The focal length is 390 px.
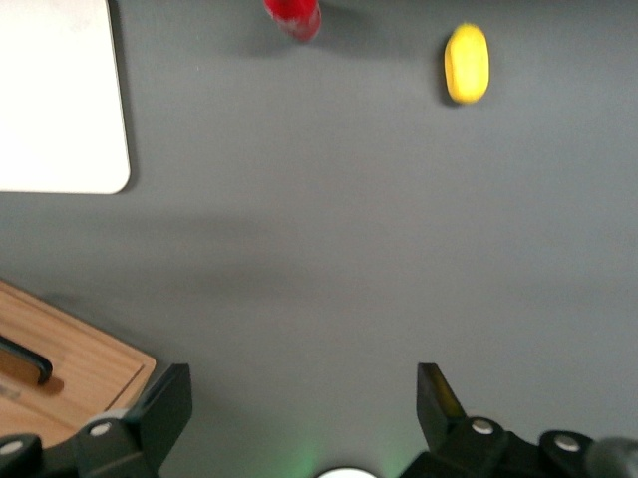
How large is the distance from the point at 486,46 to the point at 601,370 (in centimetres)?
53.5

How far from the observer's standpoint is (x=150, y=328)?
0.603 meters

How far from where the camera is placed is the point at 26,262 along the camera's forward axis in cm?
57.2

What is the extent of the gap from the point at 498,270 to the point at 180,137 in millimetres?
488

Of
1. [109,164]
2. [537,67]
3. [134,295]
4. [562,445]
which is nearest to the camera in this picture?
[562,445]

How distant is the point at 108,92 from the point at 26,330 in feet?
1.137

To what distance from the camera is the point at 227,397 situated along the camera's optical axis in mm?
640

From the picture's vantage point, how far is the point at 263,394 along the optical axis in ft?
2.091

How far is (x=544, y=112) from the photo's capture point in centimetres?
49.7

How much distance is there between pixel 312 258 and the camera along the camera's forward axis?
56.3cm

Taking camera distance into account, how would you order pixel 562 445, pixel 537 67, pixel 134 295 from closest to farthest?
pixel 562 445
pixel 537 67
pixel 134 295

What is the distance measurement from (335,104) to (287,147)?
0.278 ft

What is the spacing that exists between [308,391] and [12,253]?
0.502 meters

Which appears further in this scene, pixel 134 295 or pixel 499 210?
pixel 134 295

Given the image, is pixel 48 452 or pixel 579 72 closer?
pixel 48 452

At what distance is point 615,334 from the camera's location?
1.948ft

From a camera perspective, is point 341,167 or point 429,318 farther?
point 429,318

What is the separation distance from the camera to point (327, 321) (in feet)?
1.948

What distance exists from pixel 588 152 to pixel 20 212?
31.45 inches

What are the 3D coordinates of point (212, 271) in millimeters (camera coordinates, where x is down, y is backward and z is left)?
(48, -572, 165)

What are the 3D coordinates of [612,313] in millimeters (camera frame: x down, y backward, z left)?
(113, -583, -443)

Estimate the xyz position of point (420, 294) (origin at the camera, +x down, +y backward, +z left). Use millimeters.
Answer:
(82, -578, -145)

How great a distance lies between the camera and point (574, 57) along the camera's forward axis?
18.76 inches
